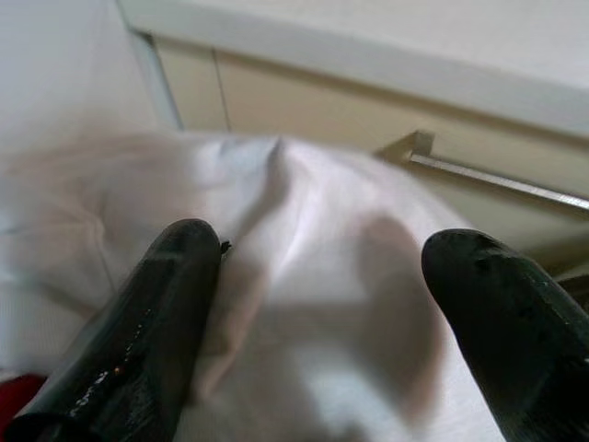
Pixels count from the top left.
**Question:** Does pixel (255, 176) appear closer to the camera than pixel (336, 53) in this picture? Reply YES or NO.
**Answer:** YES

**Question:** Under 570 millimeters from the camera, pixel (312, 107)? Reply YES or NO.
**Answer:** YES

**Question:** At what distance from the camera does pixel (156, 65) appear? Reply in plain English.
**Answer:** Relative to the camera, pixel (156, 65) sits at a depth of 327 millimeters.

